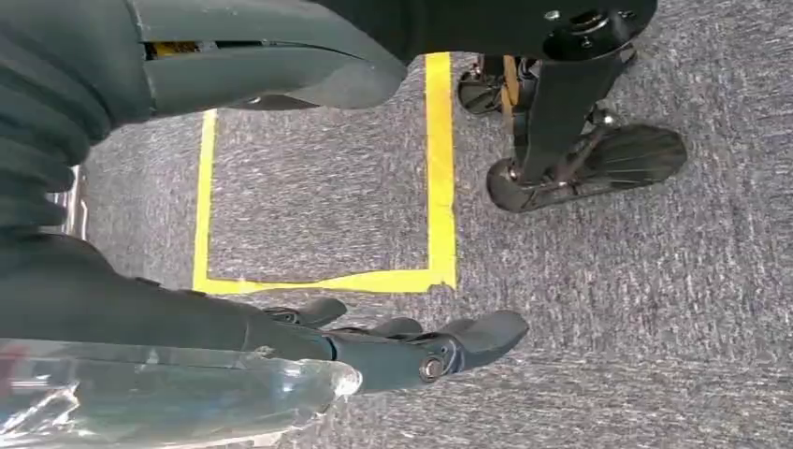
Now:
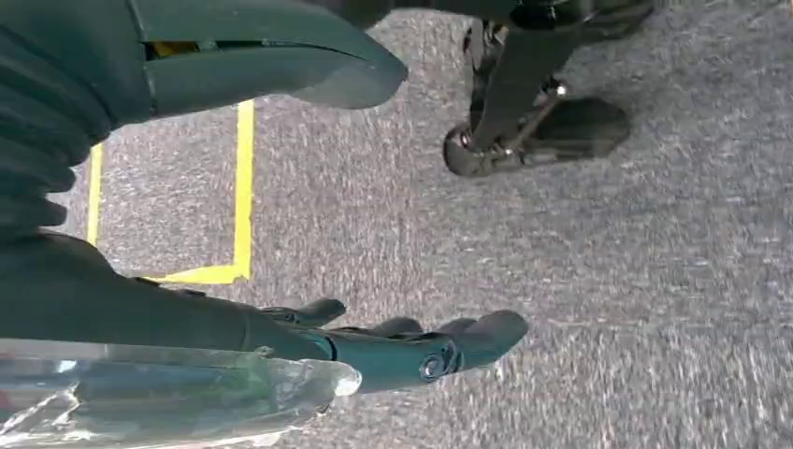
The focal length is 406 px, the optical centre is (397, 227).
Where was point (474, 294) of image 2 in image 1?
hidden
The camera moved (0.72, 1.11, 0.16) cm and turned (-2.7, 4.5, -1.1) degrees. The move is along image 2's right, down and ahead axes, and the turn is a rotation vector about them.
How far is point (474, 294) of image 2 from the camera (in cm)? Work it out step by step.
Same point in image 1: hidden, so can't triangulate
Estimated depth ~ 39.5 cm
